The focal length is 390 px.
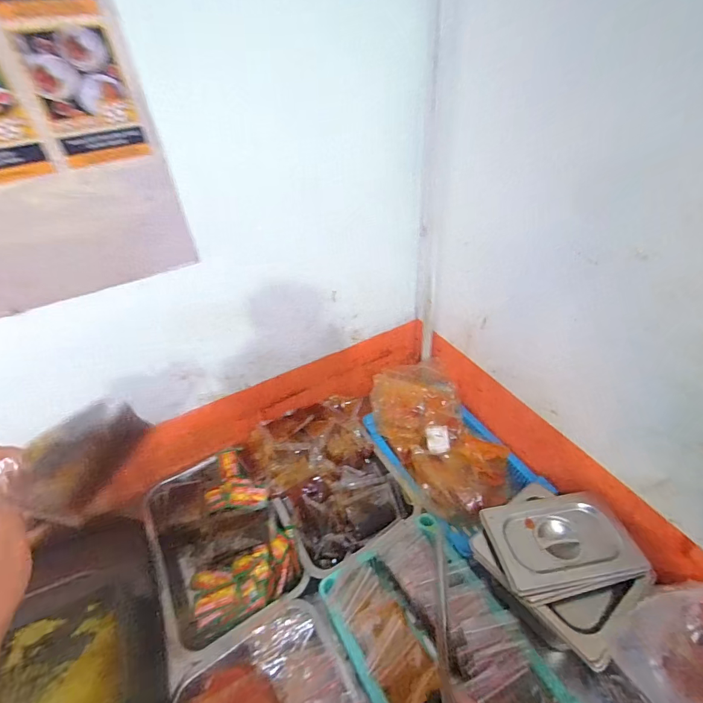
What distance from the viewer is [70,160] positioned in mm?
406

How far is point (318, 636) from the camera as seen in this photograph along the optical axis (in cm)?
51.6

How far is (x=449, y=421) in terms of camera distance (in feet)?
2.417

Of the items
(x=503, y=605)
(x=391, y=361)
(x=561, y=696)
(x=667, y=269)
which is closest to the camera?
(x=667, y=269)

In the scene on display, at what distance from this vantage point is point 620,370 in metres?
0.477

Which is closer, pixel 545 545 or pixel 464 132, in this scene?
pixel 545 545

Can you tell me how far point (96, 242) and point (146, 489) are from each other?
0.440 m

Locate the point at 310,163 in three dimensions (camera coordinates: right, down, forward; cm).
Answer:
(-6.1, -27.7, 57.9)

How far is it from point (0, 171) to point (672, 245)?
2.138 ft

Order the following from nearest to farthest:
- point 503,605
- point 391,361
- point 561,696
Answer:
point 561,696 < point 503,605 < point 391,361

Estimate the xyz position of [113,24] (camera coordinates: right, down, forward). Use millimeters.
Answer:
(-225, -309, 370)

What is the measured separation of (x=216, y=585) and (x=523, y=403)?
0.566 metres

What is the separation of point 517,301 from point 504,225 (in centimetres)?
11.3

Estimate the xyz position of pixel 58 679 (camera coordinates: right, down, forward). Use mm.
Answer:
(-391, 438, 523)

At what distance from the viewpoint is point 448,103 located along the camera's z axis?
56.5 cm

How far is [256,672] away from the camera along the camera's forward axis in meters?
0.500

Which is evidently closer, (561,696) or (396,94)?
(561,696)

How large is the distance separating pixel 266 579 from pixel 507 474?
0.424 metres

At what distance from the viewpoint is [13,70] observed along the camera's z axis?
13.86 inches

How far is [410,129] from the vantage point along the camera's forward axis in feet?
1.938

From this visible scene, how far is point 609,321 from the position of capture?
18.46 inches

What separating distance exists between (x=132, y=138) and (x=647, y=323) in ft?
1.939

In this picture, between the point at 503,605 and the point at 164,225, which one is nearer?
the point at 164,225
